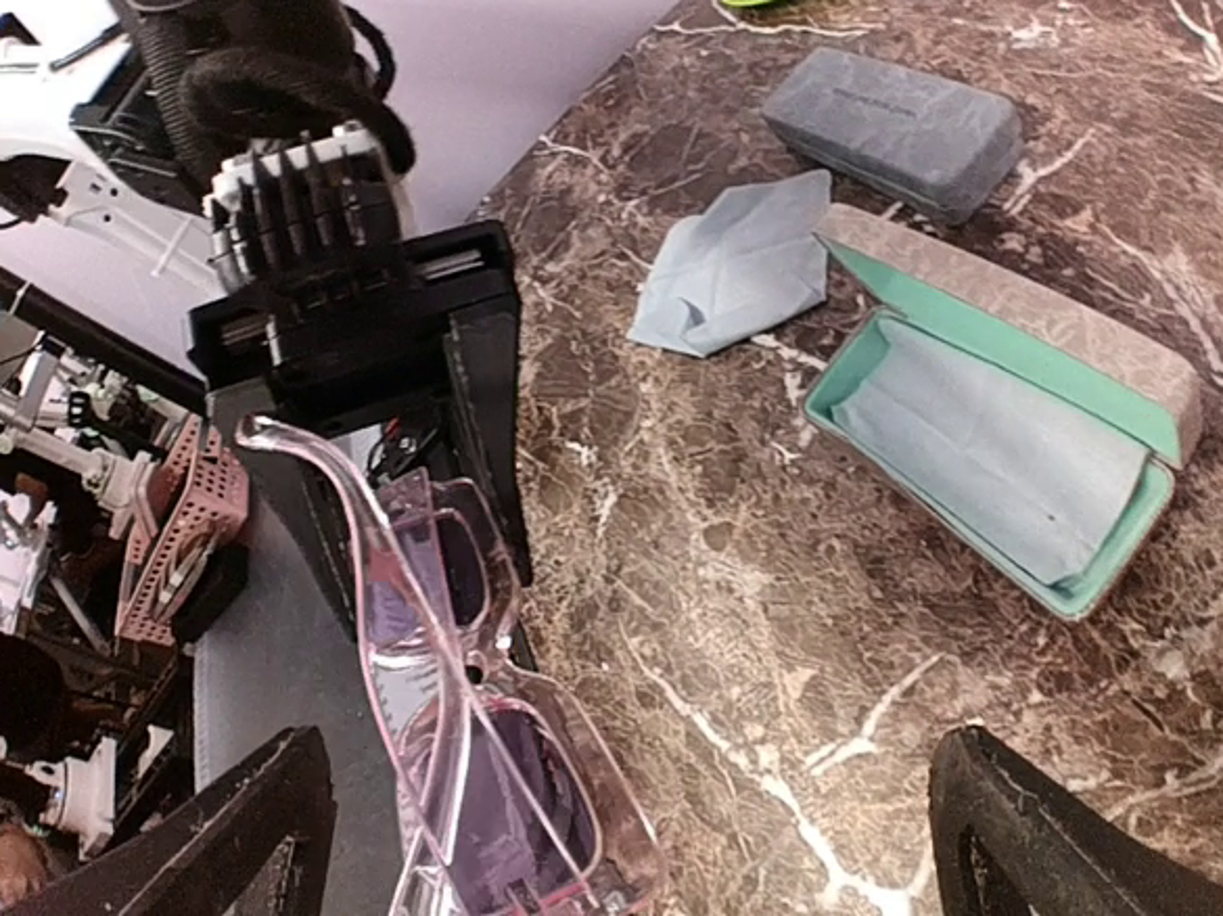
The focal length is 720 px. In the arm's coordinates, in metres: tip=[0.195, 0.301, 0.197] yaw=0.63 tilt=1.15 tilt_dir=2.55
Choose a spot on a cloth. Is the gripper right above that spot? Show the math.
Cloth: at (743, 266)
Where the gripper would land: (947, 786)
Gap right in the picture ≈ -0.061 m
Gap up in the picture ≈ 0.288 m
Picture right, in the arm's axes = (cos(yaw), sin(yaw)) = (cos(0.63), sin(0.63)) = (0.808, 0.589)
Picture up, in the arm's axes = (-sin(yaw), cos(yaw)) = (-0.589, 0.808)
Move = gap right × picture right + gap up × picture up = -0.061 × (0.808, 0.589) + 0.288 × (-0.589, 0.808) = (-0.219, 0.197) m
Goal = tip + move = (0.195, 0.301) + (-0.219, 0.197) = (-0.024, 0.498) m
Distance to move = √((-0.219)² + 0.197²) = 0.295 m
Lined up (within 0.02 m)? 0.295 ≥ 0.02, so no
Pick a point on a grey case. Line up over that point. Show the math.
Grey case: at (933, 141)
Where the gripper would land: (947, 786)
Gap right in the picture ≈ 0.070 m
Gap up in the picture ≈ 0.276 m
Picture right, in the arm's axes = (cos(yaw), sin(yaw)) = (cos(0.63), sin(0.63)) = (0.808, 0.589)
Picture up, in the arm's axes = (-sin(yaw), cos(yaw)) = (-0.589, 0.808)
Move = gap right × picture right + gap up × picture up = 0.070 × (0.808, 0.589) + 0.276 × (-0.589, 0.808) = (-0.106, 0.264) m
Goal = tip + move = (0.195, 0.301) + (-0.106, 0.264) = (0.089, 0.565) m
Distance to move = √((-0.106)² + 0.264²) = 0.284 m
Lined up before the move (within 0.02 m)? 0.284 ≥ 0.02, so no
